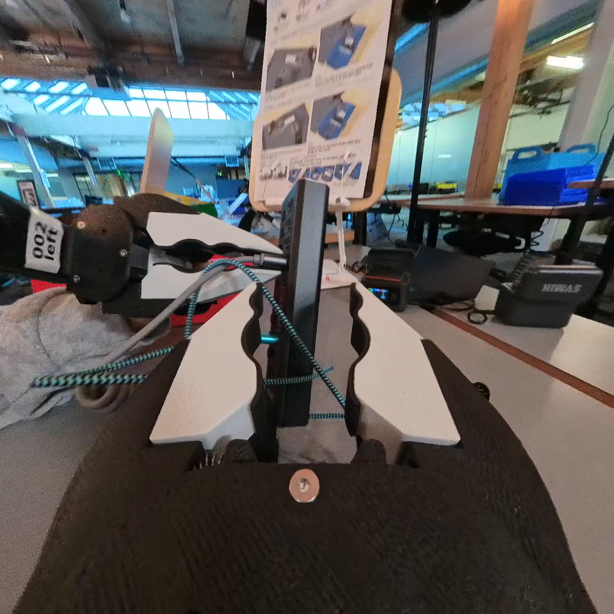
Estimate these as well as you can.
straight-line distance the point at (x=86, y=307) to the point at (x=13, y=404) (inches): 4.5
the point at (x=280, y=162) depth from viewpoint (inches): 22.3
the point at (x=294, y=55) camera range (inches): 20.5
